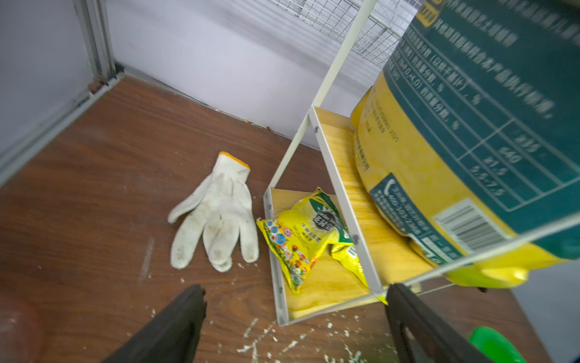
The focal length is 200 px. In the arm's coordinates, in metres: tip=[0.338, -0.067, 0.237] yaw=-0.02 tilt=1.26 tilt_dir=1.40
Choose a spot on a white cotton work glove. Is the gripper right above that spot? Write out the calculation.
White cotton work glove: at (220, 216)
Spot straight below the gripper: (212, 349)
Gap right in the image ≈ -0.031 m, ignoring height (the point only appears right of the landing spot because of the viewpoint)
Gap up in the image ≈ 0.152 m
Image right, in the arm's axes = (cos(yaw), sin(yaw)) = (cos(-0.02), sin(-0.02)) = (1.000, -0.020)
Image up, in the arm's axes = (-sin(yaw), cos(yaw)) = (0.020, 1.000)
Move = gap right × image right + gap up × image up = -0.031 × (1.000, -0.020) + 0.152 × (0.020, 1.000) = (-0.028, 0.153) m
New position = tip + move = (0.338, -0.067) + (-0.028, 0.153) = (0.310, 0.086) m
Distance to move = √((-0.028)² + 0.153²) = 0.156 m
Lined up (within 0.02 m)? 0.156 ≥ 0.02, so no
